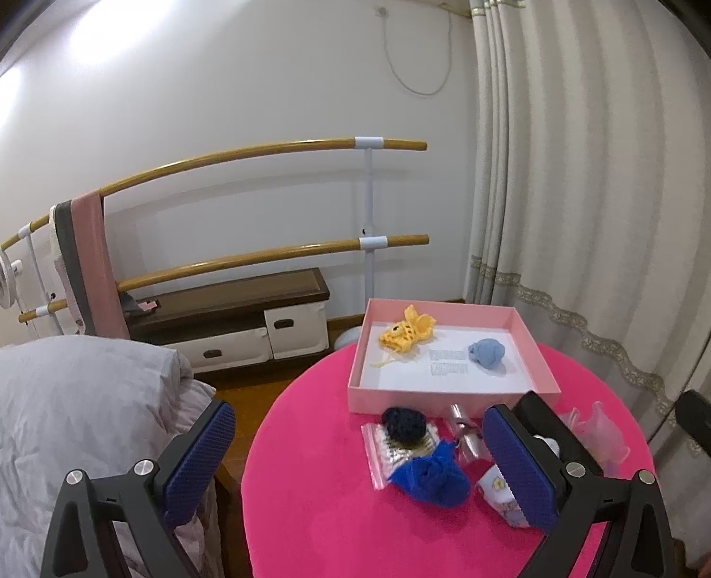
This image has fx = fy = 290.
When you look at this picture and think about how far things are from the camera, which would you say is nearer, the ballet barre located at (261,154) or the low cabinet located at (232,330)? ballet barre
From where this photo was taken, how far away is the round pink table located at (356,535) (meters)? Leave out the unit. 0.237
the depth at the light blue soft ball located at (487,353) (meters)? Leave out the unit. 0.461
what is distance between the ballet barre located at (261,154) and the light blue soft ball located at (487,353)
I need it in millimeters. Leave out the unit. 1382
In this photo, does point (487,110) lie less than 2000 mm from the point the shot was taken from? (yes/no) yes
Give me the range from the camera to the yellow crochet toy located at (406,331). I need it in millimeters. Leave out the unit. 531
